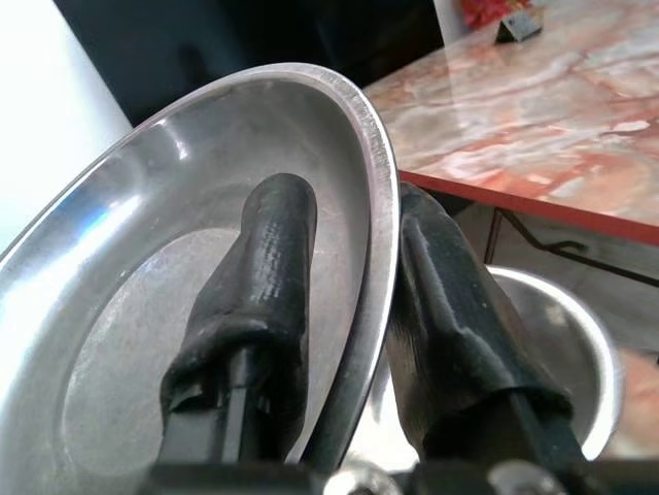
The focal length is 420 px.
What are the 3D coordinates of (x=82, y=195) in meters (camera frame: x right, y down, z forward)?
(-0.122, -0.022, 0.203)

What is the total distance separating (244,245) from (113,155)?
0.167m

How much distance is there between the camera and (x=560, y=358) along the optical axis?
8.19 inches

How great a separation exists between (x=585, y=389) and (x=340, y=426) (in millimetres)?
175

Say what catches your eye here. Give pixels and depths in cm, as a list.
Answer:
- steel bowl [560, 351]: 21.0 cm

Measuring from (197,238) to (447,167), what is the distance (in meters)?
0.368

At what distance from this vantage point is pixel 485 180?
1.387 feet

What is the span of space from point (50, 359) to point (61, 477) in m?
0.059

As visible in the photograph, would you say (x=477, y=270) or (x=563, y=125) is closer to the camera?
(x=477, y=270)

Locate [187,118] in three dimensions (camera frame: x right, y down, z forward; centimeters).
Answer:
(-6.4, -5.6, 18.8)

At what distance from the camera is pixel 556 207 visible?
0.351m

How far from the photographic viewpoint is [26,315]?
18.8 centimetres

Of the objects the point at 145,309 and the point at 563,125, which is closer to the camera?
the point at 145,309

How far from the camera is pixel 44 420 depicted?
158mm

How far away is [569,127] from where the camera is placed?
454 millimetres

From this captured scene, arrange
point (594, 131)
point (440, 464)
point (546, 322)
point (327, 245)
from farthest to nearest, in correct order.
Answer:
1. point (594, 131)
2. point (546, 322)
3. point (327, 245)
4. point (440, 464)

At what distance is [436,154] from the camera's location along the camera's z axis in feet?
1.724

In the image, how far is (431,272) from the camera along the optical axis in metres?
0.063
